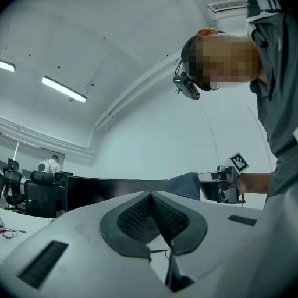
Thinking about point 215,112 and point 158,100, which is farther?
point 158,100

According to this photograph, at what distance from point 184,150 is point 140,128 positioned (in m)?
0.977

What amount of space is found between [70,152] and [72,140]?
554 millimetres

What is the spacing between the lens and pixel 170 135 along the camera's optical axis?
1216 millimetres

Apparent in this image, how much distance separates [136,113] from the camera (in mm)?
1945

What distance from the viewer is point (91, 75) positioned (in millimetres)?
1545

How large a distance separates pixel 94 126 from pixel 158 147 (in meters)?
2.638

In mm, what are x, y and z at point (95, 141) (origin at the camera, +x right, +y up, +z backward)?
(-1961, 286, -2902)

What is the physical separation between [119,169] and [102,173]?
88.3cm

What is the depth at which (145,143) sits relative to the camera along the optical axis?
150.3cm

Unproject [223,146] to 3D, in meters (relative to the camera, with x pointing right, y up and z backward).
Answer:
(0.775, 0.027, -0.754)

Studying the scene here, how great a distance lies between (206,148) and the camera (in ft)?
2.852

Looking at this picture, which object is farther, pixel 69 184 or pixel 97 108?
pixel 97 108

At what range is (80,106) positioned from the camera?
7.586ft

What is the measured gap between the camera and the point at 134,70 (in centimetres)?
158.2

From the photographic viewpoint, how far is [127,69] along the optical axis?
1.542m

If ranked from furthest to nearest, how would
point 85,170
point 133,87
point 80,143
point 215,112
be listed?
point 85,170 → point 80,143 → point 133,87 → point 215,112

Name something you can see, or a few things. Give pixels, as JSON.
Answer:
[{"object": "cloth", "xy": [185, 184]}]
